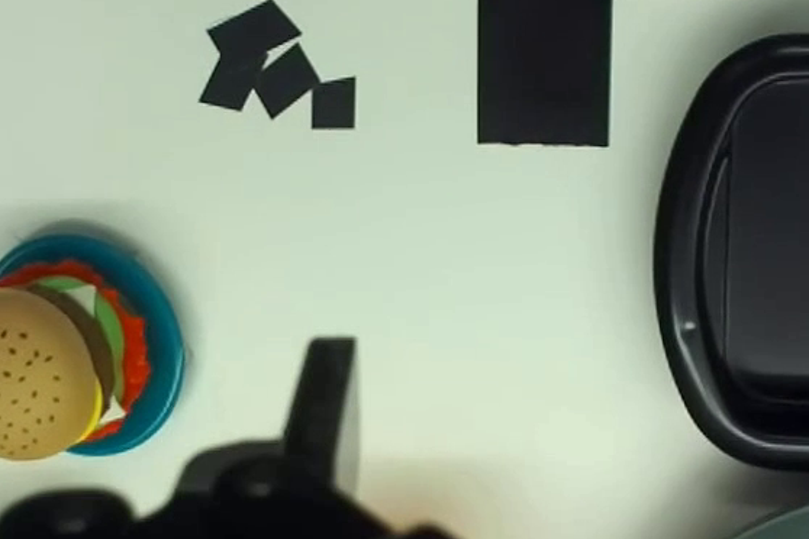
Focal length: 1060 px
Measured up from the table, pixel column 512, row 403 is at 0.000 m.
